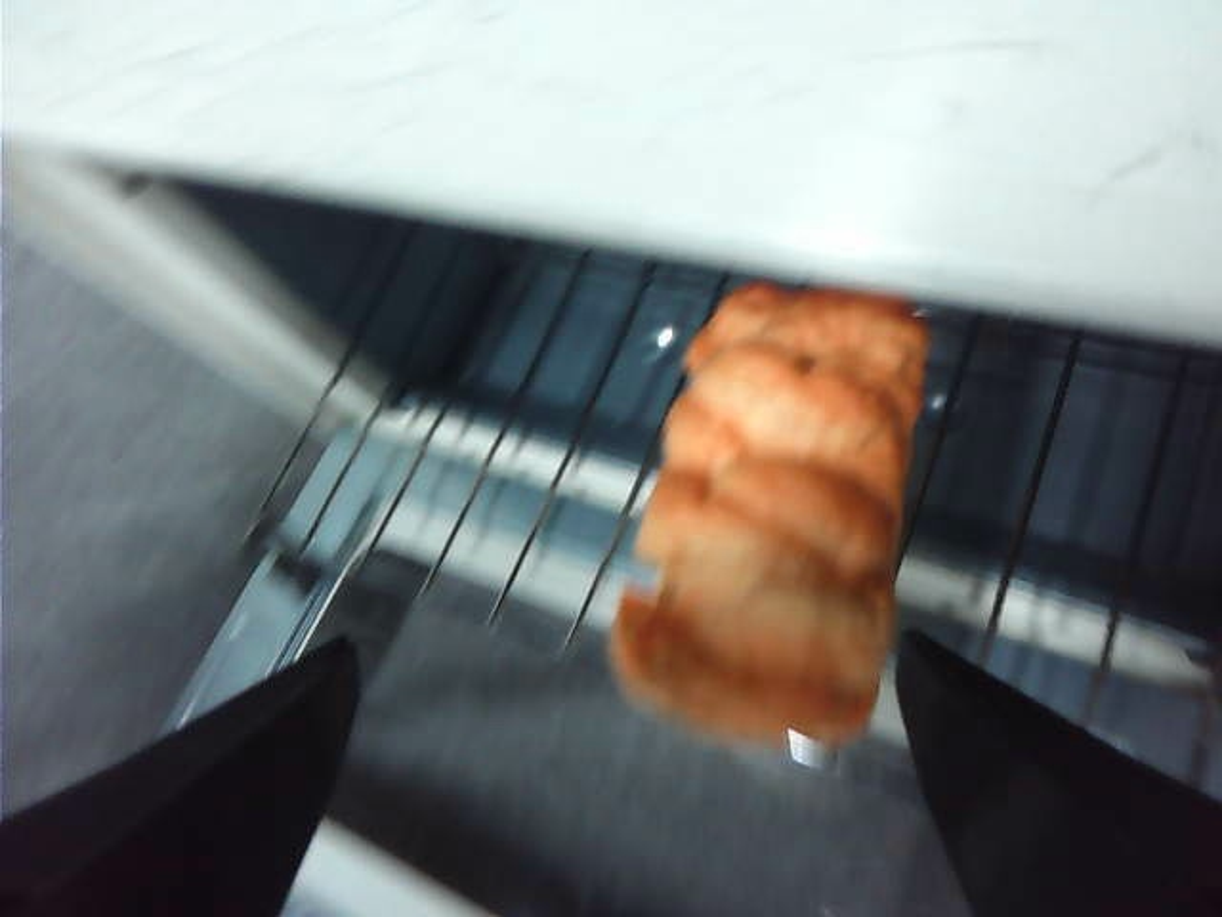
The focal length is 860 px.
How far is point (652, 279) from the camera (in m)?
0.321
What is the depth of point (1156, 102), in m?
0.084
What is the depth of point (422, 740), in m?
0.301
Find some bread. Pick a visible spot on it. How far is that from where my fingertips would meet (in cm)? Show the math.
Where the fingertips would meet: pixel (633, 662), depth ≈ 12.3 cm
Bread: pixel (770, 526), depth ≈ 16.5 cm
Forward = object depth - fingertip depth = 16.5 - 12.3 = 4.2 cm
Right of the fingertips ≈ 2.7 cm
Down from the fingertips ≈ -1.6 cm
Distance = √(forward² + right² + down²) = √(4.2² + 2.7² + (-1.6)²) = 5.2 cm
